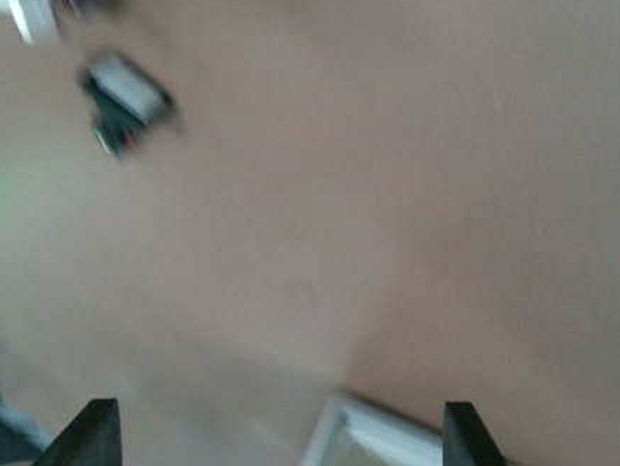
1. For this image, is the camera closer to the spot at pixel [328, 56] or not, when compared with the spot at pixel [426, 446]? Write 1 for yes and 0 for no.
1
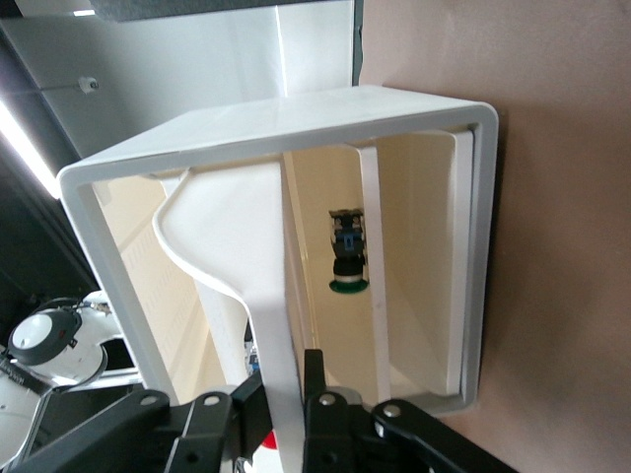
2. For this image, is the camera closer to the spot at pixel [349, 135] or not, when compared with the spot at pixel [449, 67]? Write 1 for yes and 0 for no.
1
